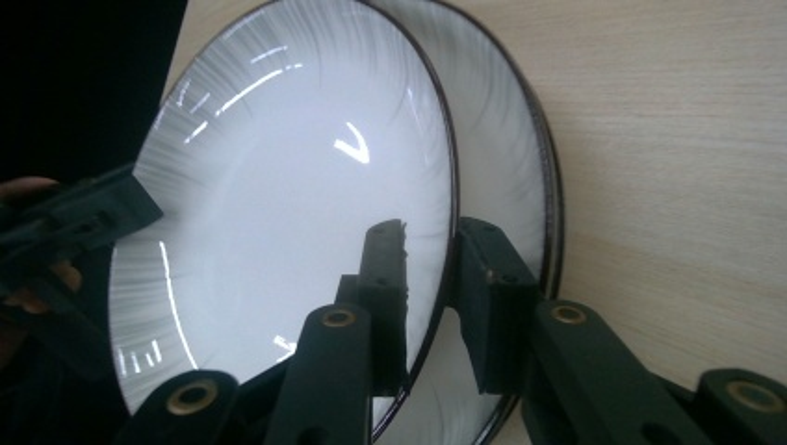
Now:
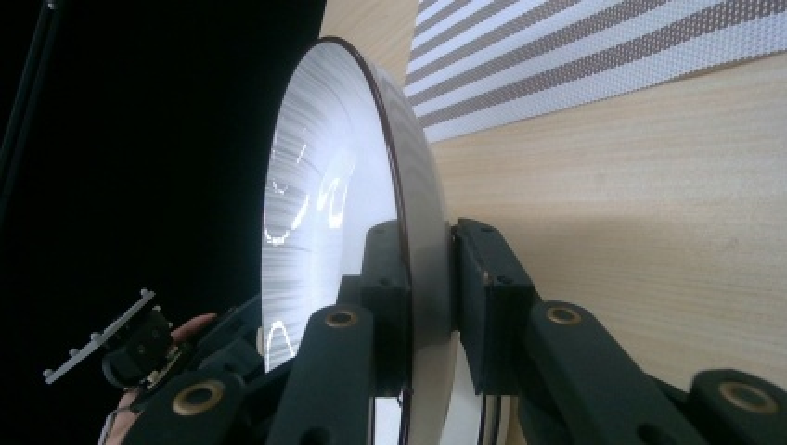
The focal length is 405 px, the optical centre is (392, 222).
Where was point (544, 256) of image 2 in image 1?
[626, 73]
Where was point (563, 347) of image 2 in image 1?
on the gripper
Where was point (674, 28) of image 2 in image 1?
out of view
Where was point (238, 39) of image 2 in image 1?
out of view
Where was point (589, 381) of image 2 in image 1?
on the gripper
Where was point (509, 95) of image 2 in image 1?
out of view
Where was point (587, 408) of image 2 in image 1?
on the gripper
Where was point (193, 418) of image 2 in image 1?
on the gripper
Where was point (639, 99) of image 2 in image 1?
out of view
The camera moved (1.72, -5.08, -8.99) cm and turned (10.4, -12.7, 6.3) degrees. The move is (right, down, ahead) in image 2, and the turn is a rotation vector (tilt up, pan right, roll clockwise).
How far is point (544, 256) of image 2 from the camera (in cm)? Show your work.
Same point in image 1: (626, 73)
Lens distortion: small
With the camera's turn undone = (626, 73) rotated by (-10.4, 12.7, -6.3) degrees = (729, 103)
Parallax in x = 729 − 544 = 185 px
Pixels from centre = 729 − 392 = 337 px
Depth = (focal length × move right − pixels from centre × move ahead) ÷ parallax = (405 × 1.72 − 337 × (-8.99)) ÷ 185 = (696.6 − (-3029.63)) ÷ 185 = 3726.23 ÷ 185 = 20.1 cm
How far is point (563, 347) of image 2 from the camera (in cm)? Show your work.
Same point in image 1: it moves with the camera, so can't triangulate
Estimated depth ≈ 6.1 cm
